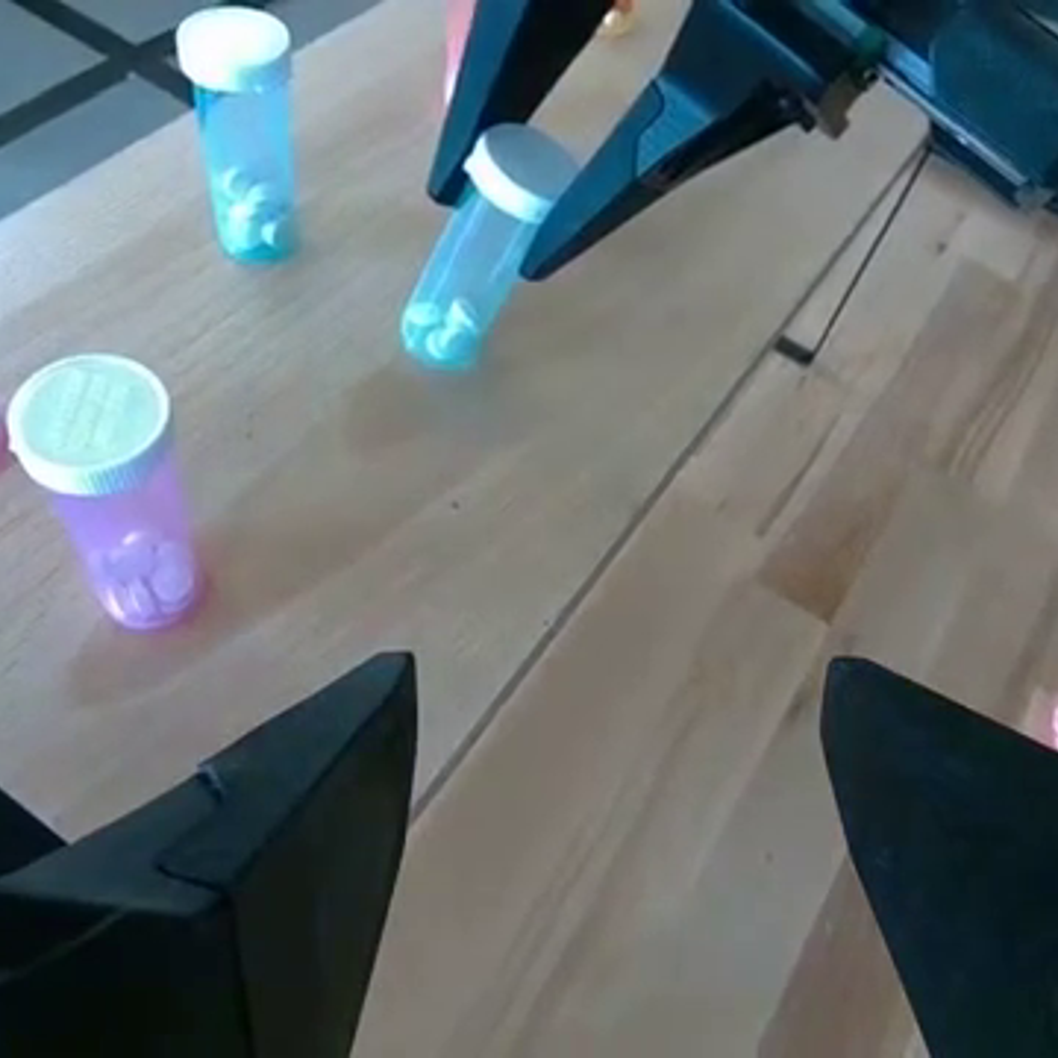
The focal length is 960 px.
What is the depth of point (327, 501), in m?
0.231
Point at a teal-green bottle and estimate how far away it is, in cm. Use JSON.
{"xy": [236, 133], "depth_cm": 24.0}
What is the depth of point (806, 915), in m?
0.341
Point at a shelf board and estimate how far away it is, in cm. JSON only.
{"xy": [342, 589], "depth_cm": 21.9}
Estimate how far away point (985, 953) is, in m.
0.076
